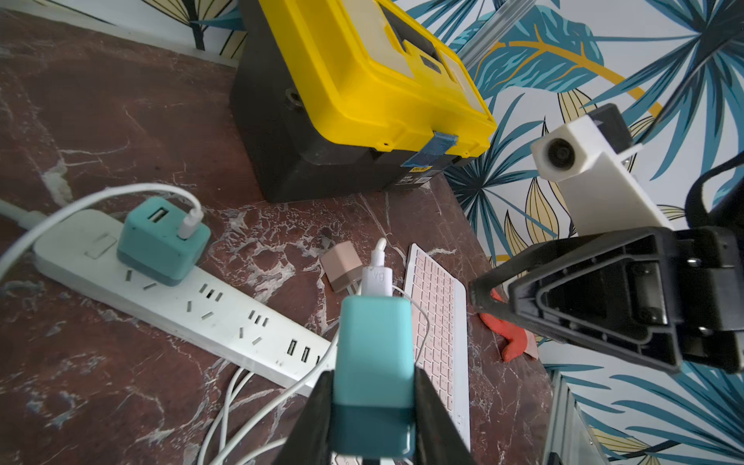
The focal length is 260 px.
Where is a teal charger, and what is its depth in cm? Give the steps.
Location: (164, 255)
Edge pixels: (141, 272), (180, 209)
Size in the image = sqrt((180 - 141)^2 + (272 - 209)^2) = 74 px
Physical size ≈ 4.9 cm
Depth = focal length * physical size / size in the image = 260 * 4.9 / 74 = 17.2 cm
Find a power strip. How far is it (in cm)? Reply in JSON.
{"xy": [202, 310], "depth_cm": 19.4}
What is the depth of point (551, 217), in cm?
59.1
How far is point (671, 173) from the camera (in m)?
0.46
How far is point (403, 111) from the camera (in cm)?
23.3
